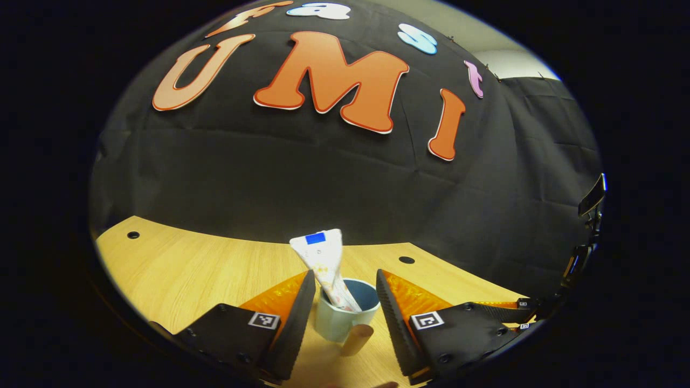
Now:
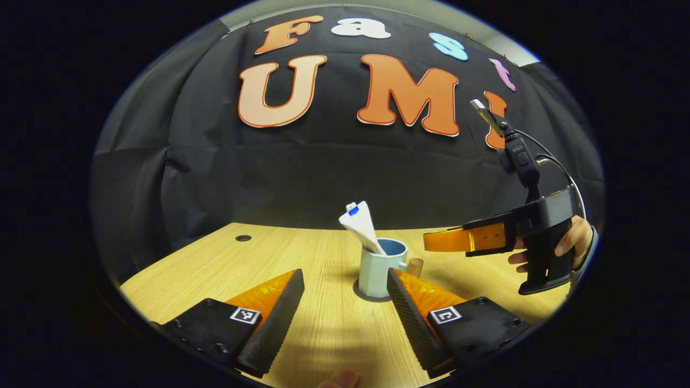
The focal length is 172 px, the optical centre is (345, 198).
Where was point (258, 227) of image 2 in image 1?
[150, 223]
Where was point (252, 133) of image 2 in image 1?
[154, 117]
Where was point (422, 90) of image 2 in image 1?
[353, 73]
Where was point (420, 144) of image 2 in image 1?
[336, 139]
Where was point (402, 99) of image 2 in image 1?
[320, 79]
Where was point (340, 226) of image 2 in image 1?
[222, 235]
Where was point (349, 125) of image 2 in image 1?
[241, 109]
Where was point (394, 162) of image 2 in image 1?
[289, 159]
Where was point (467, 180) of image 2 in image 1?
[394, 191]
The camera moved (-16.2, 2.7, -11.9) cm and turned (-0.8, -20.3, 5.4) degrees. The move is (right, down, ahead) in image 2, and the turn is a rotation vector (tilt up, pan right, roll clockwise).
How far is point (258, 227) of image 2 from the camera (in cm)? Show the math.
Same point in image 1: (150, 223)
Lens distortion: too large to triangulate
Depth ≈ 57.1 cm
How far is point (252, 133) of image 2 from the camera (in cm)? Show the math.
Same point in image 1: (154, 117)
Lens distortion: too large to triangulate
Depth ≈ 48.4 cm
